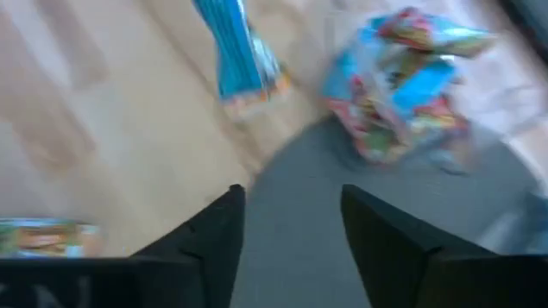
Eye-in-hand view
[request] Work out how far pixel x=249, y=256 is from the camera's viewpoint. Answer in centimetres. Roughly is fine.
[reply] 23 centimetres from the camera.
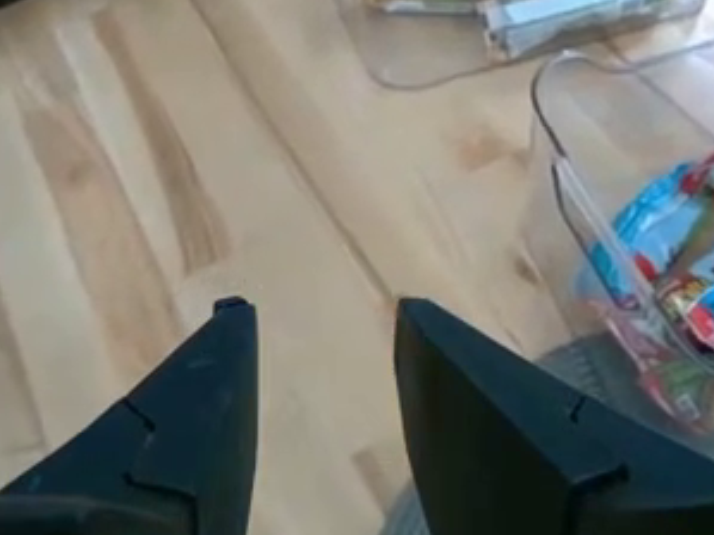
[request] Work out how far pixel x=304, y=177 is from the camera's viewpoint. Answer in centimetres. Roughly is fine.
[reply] 46 centimetres from the camera.
